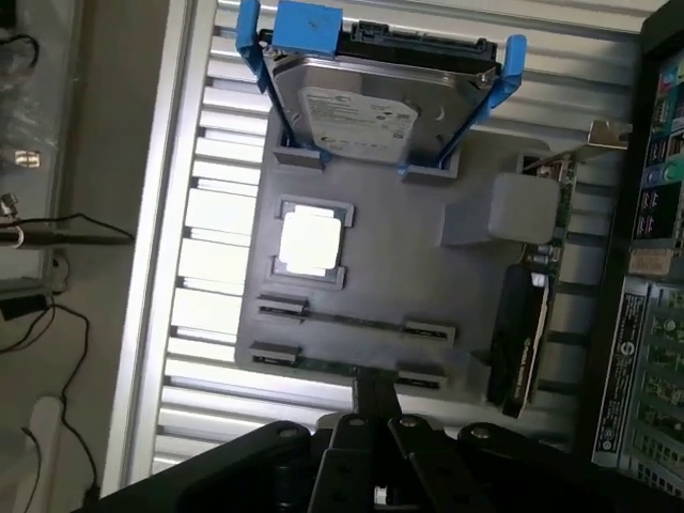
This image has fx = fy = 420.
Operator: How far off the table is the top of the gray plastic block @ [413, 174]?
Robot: 4.3 cm
